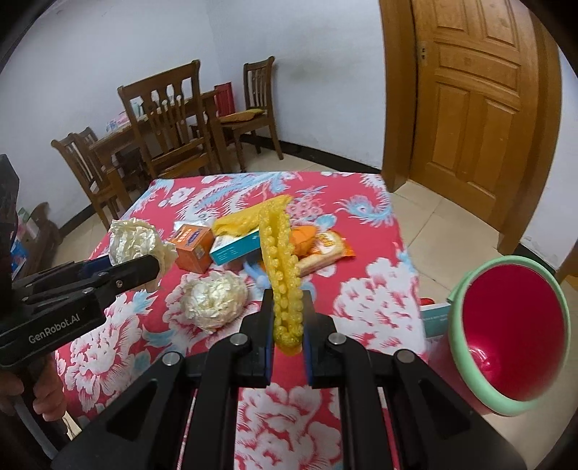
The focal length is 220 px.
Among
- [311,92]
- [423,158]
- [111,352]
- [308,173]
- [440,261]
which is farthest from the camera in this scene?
[311,92]

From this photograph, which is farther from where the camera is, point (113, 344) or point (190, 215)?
point (190, 215)

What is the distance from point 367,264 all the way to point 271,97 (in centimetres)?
170.6

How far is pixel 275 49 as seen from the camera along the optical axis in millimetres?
1281

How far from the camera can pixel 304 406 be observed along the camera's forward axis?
0.483 feet

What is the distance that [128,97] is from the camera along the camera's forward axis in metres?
0.639

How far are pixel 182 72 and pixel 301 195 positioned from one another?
934 mm

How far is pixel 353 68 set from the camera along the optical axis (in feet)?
3.257

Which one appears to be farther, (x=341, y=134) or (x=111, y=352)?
(x=341, y=134)

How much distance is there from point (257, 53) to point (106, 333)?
6.981 feet

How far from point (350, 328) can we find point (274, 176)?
33.9cm

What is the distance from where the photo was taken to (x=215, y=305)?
193mm

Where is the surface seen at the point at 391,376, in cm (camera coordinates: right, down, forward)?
(3.6, 4.7, 5.9)

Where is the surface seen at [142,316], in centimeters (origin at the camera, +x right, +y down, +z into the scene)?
(-18.3, 9.7, 22.5)

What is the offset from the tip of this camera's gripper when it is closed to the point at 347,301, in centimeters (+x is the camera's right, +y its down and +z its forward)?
(6.2, 2.8, 8.9)

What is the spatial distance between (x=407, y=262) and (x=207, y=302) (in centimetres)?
22.7

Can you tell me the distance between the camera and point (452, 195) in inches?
45.27

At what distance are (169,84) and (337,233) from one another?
3.423ft

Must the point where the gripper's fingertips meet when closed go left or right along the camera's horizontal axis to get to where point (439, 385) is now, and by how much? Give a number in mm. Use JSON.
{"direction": "right", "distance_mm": 46}

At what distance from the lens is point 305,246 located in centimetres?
23.6

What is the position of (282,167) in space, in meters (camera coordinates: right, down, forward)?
(-0.037, -0.591, 1.753)

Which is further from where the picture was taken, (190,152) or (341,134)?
(341,134)

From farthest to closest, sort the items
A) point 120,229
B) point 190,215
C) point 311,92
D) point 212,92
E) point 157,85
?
1. point 311,92
2. point 212,92
3. point 157,85
4. point 190,215
5. point 120,229

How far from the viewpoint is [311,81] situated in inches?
50.13

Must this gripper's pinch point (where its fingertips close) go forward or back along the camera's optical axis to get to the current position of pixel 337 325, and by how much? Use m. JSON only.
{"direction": "forward", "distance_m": 0.071}

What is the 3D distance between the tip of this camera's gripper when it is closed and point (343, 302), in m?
0.110

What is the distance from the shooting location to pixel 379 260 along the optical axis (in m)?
0.252
